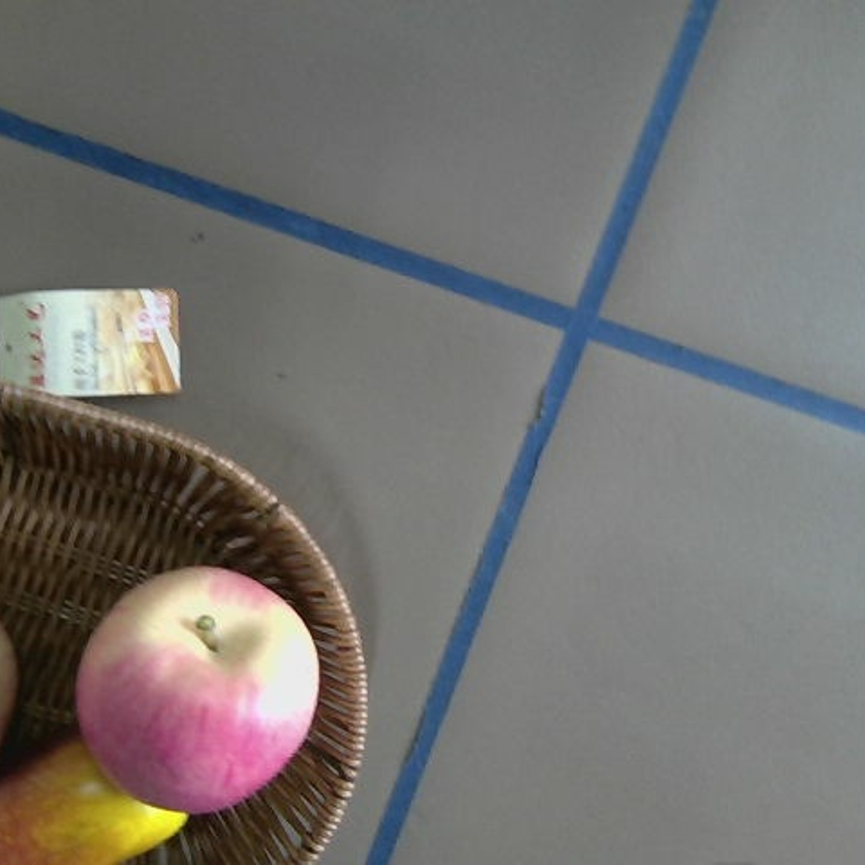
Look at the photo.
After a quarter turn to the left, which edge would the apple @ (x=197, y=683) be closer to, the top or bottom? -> bottom
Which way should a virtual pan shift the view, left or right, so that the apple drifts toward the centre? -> left
